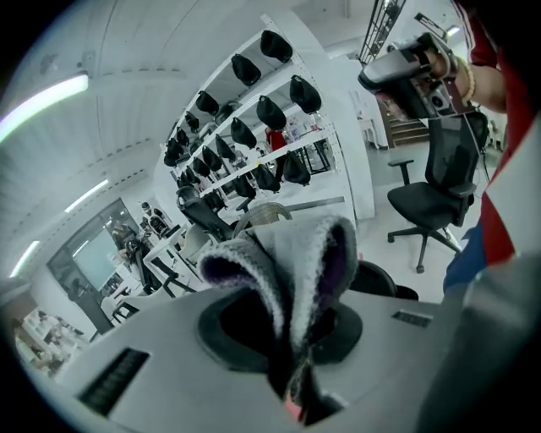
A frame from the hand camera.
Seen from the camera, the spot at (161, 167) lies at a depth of 3.38 m.
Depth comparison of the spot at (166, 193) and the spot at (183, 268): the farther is the spot at (166, 193).
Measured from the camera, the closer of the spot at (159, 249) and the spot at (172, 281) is the spot at (172, 281).
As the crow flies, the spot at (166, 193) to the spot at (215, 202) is 3.61 m.
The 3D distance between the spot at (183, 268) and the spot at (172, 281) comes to 1.89 m.
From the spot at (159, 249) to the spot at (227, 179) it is 1.33 m.
